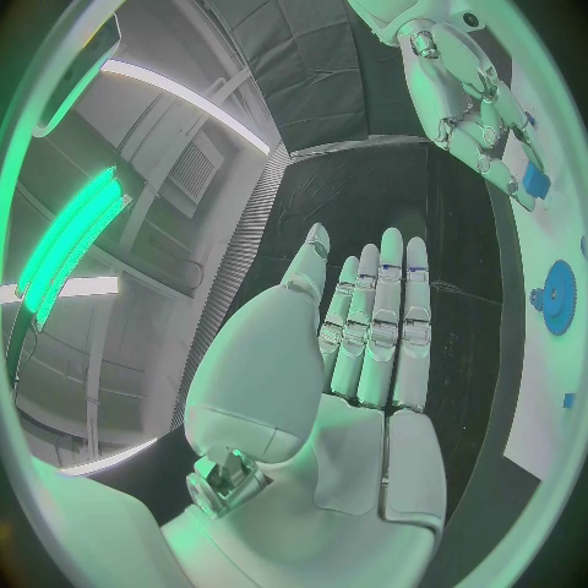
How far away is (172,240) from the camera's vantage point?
153.5cm

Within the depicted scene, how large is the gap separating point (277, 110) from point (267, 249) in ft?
2.975

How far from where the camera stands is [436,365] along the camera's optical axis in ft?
1.537

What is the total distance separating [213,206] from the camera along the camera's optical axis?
1794mm

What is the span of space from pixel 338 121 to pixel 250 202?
1082mm

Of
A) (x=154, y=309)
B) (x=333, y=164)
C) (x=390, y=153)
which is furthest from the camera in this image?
(x=154, y=309)

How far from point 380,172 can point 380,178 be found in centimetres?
5.0

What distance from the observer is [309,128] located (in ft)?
3.452

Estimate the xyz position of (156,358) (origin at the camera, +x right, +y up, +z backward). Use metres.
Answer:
(-1.402, -0.509, -1.261)

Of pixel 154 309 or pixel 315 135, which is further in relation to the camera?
pixel 154 309

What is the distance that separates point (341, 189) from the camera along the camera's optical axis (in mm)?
961

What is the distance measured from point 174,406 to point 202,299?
931mm

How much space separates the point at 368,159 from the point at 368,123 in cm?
25.6

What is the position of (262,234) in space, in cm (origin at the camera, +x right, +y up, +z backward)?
(-26.9, 38.0, -126.2)

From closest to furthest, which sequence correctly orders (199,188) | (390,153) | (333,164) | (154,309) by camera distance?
1. (390,153)
2. (333,164)
3. (154,309)
4. (199,188)

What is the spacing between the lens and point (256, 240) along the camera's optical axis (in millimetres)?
1302

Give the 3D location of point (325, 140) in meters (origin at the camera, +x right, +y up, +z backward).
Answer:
(0.224, 0.977, -1.092)

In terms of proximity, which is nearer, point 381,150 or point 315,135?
point 381,150

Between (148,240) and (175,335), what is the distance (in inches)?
34.16

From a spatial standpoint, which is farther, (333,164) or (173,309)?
(173,309)

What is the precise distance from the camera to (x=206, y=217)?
1.750 meters

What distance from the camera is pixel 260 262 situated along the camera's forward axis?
1.161m

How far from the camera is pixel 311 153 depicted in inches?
48.62
